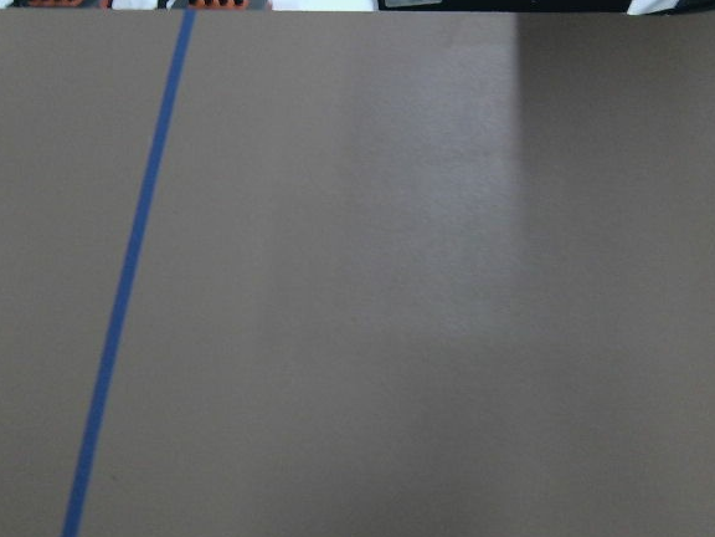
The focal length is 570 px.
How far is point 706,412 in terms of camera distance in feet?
1.041

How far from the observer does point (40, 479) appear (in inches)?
13.62

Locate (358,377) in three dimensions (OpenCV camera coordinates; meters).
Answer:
(0.000, 0.066, 0.345)

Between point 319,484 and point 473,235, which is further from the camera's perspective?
point 473,235

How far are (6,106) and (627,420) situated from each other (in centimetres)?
49.6

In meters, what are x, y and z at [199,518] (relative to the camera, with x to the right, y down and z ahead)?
(-0.091, 0.144, 0.328)

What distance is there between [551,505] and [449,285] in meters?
0.136

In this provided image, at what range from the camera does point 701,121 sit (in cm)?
37.8

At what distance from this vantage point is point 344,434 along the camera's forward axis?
13.19 inches

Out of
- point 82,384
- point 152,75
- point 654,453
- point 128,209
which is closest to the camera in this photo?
point 654,453

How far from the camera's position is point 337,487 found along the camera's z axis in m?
0.325

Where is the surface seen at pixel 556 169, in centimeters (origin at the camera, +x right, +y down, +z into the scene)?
(13.1, -6.5, 37.7)

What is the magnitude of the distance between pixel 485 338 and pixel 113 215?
26.9cm

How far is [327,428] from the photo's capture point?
13.28 inches

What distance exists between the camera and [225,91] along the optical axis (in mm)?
430

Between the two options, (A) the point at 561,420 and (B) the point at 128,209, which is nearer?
(A) the point at 561,420

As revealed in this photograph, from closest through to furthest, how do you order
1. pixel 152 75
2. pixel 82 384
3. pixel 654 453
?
pixel 654 453 < pixel 82 384 < pixel 152 75

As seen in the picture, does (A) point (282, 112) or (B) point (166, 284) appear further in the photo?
(A) point (282, 112)

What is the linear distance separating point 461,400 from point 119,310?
0.228 meters

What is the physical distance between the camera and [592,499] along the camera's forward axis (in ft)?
1.013

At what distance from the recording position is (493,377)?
1.104 feet

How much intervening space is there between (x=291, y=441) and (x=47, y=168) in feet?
0.903

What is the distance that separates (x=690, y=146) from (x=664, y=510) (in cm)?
22.5
